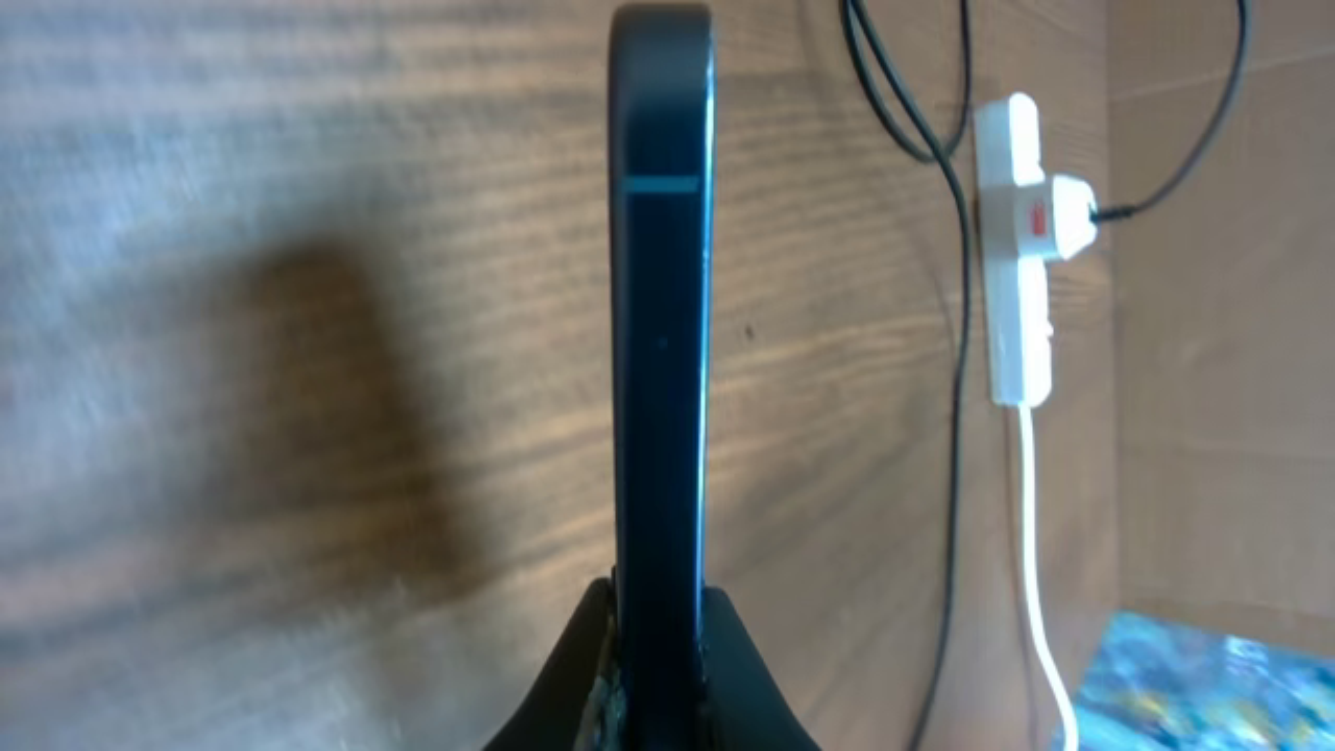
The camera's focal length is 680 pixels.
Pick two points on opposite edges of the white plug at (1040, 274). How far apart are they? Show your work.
True size: about 20.6 cm
Edge pixels: (1030, 98), (1048, 395)
Size in pixels = sqrt((1048 - 1030)^2 + (395 - 98)^2) = 298 px
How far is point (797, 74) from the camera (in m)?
0.296
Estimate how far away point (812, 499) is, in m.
0.312
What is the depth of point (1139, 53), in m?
0.682
